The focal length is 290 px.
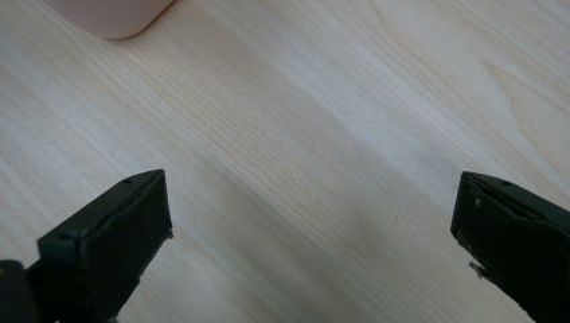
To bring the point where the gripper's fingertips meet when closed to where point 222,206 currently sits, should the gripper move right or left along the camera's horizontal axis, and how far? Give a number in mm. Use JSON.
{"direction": "left", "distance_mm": 35}

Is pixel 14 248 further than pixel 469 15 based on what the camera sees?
No

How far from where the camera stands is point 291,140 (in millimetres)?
130

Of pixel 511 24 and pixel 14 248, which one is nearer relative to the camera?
pixel 14 248

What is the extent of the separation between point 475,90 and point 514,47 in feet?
0.100

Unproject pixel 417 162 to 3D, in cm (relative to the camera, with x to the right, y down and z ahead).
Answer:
(5.9, 0.1, 13.0)

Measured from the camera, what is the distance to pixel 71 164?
0.125m

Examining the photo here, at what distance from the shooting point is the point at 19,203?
123mm

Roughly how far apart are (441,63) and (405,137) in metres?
0.041

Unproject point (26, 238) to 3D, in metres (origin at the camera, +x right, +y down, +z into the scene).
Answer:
(-0.107, 0.032, 0.121)

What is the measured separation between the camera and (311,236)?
124mm

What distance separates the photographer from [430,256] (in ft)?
0.408

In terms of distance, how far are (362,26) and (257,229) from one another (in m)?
0.106

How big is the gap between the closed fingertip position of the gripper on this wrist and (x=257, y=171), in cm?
2.5

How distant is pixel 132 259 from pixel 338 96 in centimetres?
10.3

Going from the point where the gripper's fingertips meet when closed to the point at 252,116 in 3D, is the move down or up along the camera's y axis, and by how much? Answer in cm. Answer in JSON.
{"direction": "up", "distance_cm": 2.6}

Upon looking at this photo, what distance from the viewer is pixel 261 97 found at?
13.2 centimetres

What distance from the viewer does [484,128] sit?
0.133 m

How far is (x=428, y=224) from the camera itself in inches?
4.97

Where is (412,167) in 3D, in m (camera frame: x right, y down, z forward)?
(0.057, 0.003, 0.129)

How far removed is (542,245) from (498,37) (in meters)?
0.121

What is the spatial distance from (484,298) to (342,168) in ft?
0.265

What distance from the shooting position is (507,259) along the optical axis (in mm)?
69

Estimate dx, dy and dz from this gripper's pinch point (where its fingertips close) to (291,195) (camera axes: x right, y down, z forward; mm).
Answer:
(-6, 8, 14)
